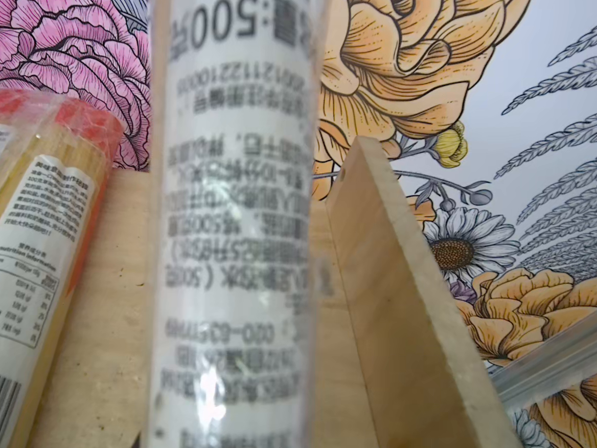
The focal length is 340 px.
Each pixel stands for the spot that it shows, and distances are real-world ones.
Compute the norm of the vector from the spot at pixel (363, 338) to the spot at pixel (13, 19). 45.8 cm.
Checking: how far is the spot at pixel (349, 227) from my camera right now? 21.2 cm.
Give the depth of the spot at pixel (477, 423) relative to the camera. 11.5 cm.
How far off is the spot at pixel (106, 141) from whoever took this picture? 19.0 cm.
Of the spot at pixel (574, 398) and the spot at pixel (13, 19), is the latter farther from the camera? No.
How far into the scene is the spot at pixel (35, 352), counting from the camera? 10.6 cm.
